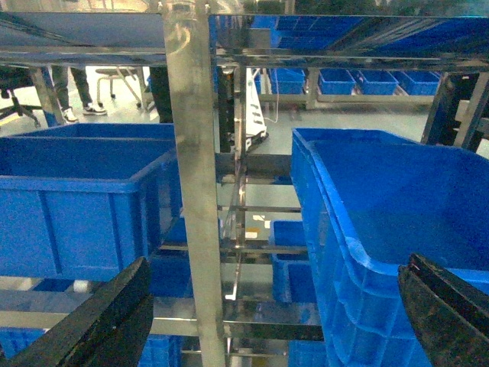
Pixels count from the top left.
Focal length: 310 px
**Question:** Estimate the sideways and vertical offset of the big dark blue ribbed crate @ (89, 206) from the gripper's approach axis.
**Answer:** 24.3 centimetres left, 17.7 centimetres down

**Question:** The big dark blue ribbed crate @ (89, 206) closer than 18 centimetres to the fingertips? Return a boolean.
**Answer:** False

